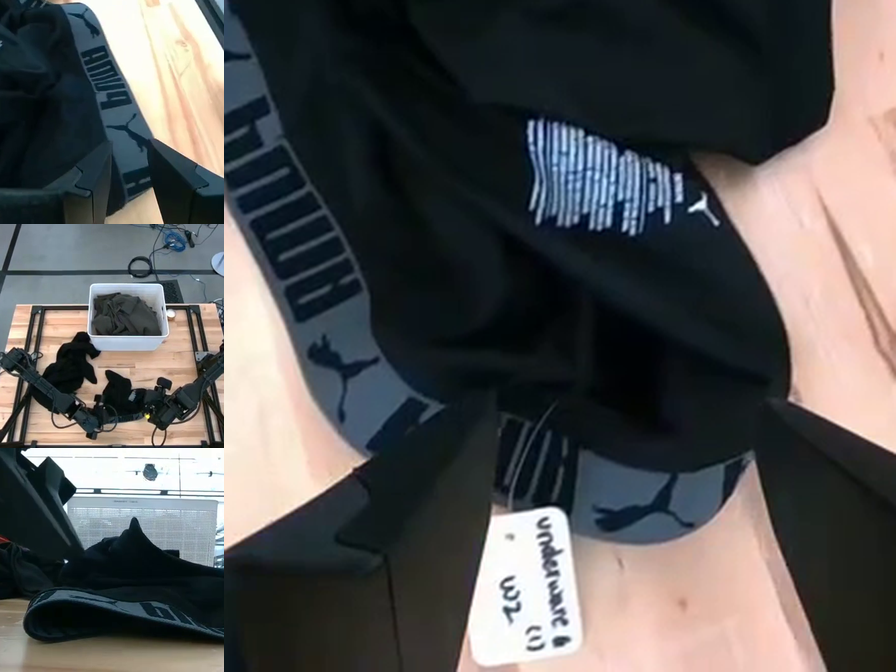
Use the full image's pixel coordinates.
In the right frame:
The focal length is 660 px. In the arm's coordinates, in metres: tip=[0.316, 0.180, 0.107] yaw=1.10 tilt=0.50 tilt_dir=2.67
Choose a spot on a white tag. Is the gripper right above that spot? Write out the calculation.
White tag: pixel (528, 595)
Going straight down, the gripper lands at: (601, 413)
Error right in the picture ≈ -0.022 m
Error up in the picture ≈ -0.057 m
Picture right, in the arm's axes = (cos(yaw), sin(yaw)) = (cos(1.10), sin(1.10)) = (0.454, 0.891)
Picture up, in the arm's axes = (-sin(yaw), cos(yaw)) = (-0.891, 0.454)
Move = error right × picture right + error up × picture up = -0.022 × (0.454, 0.891) + (-0.057) × (-0.891, 0.454) = (0.041, -0.045) m
Target = tip + move = (0.316, 0.180) + (0.041, -0.045) = (0.357, 0.135) m
Length of the move = √(0.041² + (-0.045)²) = 0.061 m
Lined up (within 0.02 m)? 0.061 ≥ 0.02, so no
